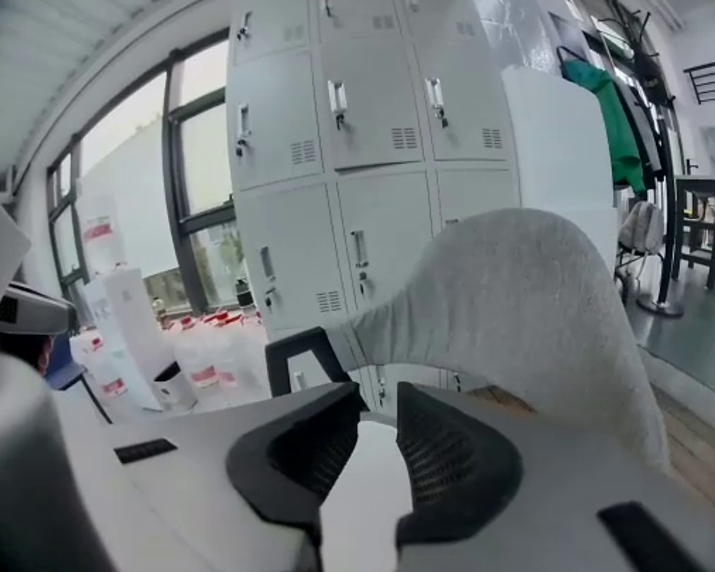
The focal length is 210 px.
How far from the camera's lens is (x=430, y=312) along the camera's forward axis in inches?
14.77

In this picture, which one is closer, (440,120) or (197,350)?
(440,120)

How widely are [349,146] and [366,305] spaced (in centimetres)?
48.8

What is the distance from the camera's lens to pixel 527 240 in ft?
0.764

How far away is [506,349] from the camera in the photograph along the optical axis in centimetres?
26.8

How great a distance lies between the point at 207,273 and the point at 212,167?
2.542 ft

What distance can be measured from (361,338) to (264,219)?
0.463 m

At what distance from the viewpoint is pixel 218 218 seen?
131.8 centimetres

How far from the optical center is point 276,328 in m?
0.718

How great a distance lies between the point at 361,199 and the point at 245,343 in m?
0.843

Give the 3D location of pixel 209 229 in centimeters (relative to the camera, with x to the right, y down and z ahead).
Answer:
(-107.9, -39.9, 138.2)

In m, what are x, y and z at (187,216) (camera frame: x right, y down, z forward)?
(-1.261, -0.492, 1.327)

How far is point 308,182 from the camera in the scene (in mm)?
582

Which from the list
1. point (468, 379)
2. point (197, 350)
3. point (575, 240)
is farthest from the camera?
point (197, 350)

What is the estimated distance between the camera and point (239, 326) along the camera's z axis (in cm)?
94.9

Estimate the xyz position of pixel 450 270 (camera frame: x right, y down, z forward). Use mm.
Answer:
(158, -26, 344)

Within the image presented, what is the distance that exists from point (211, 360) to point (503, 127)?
5.313 ft

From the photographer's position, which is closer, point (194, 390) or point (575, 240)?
point (575, 240)

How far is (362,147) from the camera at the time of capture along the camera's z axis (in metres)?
0.548

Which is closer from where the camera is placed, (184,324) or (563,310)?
(563,310)

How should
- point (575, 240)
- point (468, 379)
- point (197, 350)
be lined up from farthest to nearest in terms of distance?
point (197, 350)
point (468, 379)
point (575, 240)

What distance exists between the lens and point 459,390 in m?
0.761

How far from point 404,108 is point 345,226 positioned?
15.92 inches
